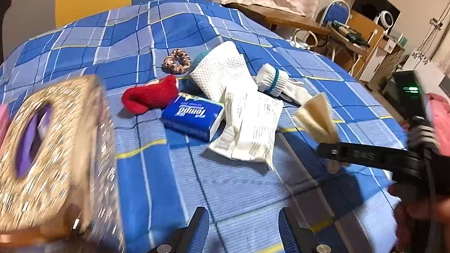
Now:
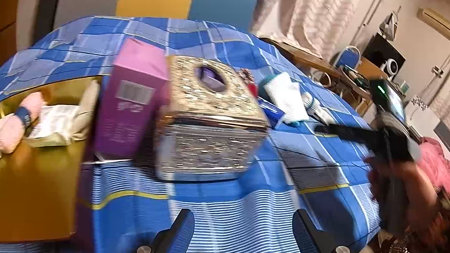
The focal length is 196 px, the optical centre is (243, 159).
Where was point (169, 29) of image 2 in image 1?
[107, 23]
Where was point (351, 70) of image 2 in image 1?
[341, 26]
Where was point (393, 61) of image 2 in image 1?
[386, 13]
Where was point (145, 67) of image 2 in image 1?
out of view
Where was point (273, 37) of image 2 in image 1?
[241, 0]
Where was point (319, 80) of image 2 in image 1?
[303, 39]
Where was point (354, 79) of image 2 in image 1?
[346, 35]
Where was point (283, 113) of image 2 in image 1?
[216, 113]
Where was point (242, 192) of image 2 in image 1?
out of view
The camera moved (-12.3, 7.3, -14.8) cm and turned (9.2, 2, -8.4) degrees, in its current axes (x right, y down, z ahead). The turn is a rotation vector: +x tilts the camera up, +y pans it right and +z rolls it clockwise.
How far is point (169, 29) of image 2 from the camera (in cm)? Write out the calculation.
Match in image 1: (107, 23)
Lens distortion: too large to triangulate
Depth by eye ≈ 66.4 cm
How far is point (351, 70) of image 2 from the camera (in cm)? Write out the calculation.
Match in image 1: (341, 26)
Lens distortion: too large to triangulate
Depth by eye ≈ 158.1 cm
